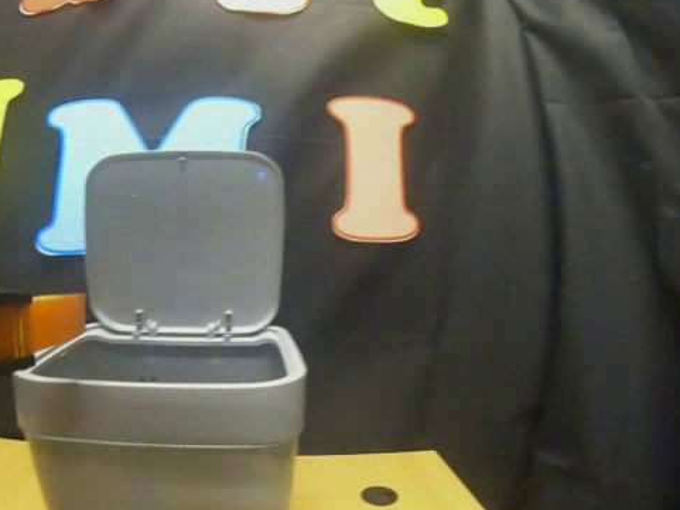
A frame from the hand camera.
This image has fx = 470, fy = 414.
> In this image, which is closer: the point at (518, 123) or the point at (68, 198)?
the point at (68, 198)
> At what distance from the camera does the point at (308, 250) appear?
75.9 centimeters
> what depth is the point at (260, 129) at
74.7 centimeters
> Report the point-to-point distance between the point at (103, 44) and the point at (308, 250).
59.7 centimeters
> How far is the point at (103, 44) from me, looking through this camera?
68.4 centimeters
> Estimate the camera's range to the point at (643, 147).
70.0 centimeters
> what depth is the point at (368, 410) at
77.3 centimeters
